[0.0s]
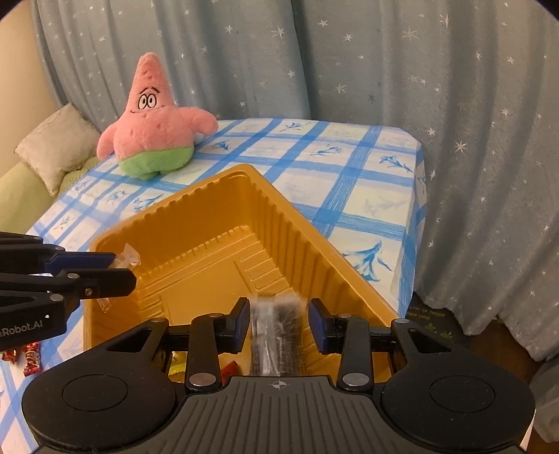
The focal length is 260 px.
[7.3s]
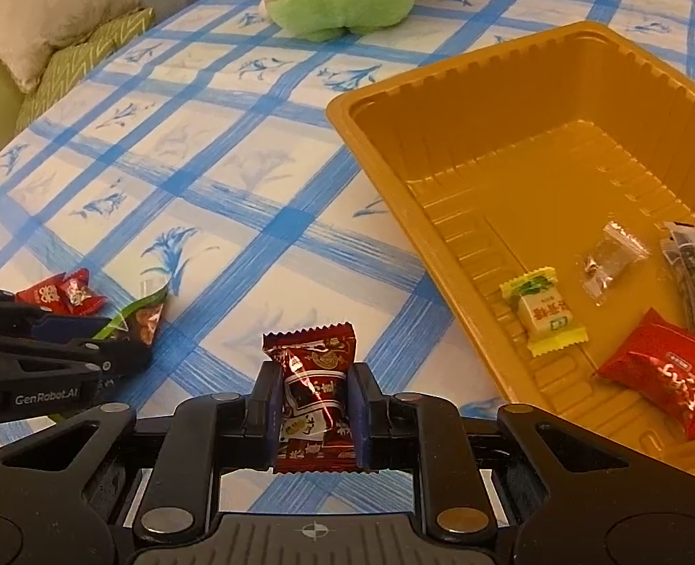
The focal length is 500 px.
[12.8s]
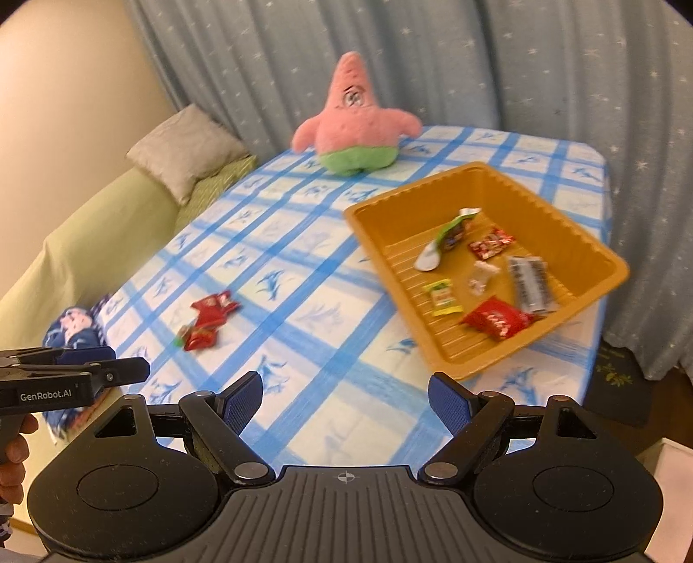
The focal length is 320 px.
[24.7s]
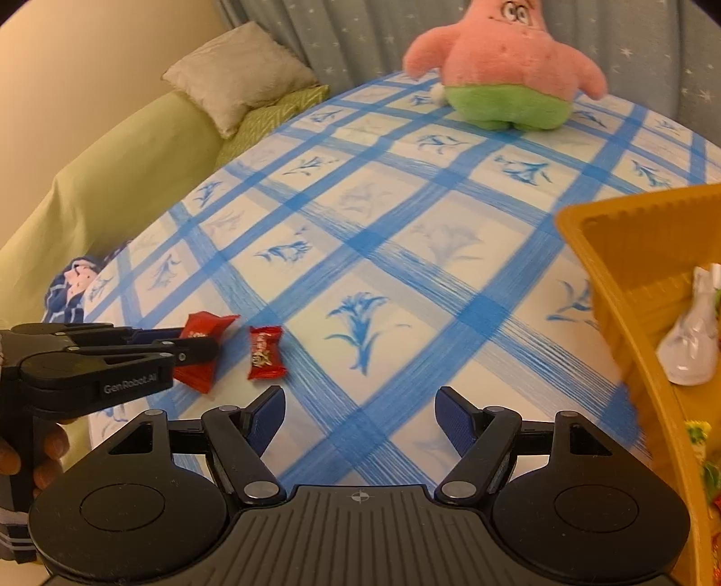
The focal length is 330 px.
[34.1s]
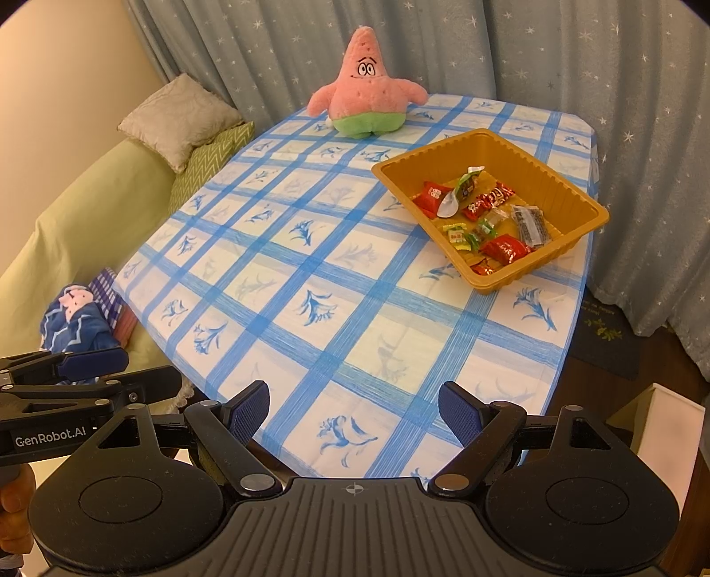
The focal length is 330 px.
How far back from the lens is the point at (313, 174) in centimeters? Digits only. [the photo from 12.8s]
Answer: 67.7
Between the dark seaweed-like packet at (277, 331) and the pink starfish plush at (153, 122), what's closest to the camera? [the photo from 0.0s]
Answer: dark seaweed-like packet
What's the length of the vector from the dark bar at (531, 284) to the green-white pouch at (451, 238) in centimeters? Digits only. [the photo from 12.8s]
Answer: 11.6
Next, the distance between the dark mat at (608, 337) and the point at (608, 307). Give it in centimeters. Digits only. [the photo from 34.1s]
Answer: 13.1
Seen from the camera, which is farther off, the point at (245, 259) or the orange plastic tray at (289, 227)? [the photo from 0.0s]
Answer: point at (245, 259)
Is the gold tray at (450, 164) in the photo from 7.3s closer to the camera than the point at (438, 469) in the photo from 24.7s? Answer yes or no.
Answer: No.
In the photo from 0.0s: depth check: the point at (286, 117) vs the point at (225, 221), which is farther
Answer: point at (286, 117)
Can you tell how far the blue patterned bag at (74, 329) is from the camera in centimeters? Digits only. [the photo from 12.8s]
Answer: 88.3
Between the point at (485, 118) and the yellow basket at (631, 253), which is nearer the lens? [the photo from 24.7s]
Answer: yellow basket at (631, 253)
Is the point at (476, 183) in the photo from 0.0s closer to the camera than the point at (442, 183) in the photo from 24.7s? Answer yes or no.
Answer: No.
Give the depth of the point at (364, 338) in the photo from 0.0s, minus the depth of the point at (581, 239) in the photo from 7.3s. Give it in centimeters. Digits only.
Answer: -18.9
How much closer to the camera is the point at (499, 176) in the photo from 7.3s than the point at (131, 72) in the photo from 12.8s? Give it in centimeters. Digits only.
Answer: 80.1
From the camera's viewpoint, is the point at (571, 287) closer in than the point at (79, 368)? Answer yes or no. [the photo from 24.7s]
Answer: No.
